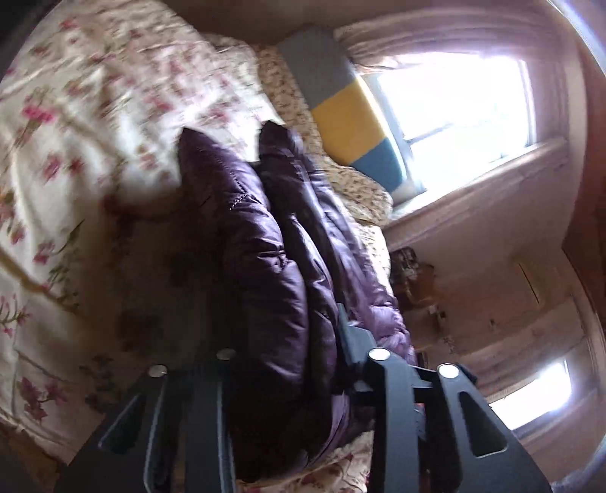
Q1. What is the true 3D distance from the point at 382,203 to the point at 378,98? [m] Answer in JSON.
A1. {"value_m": 0.69}

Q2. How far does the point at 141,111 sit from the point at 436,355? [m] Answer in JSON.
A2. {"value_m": 3.19}

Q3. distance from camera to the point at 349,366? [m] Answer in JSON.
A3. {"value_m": 0.08}

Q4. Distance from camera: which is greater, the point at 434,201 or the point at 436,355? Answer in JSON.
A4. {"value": "point at 436,355"}

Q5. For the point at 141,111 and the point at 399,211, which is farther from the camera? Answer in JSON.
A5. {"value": "point at 399,211"}

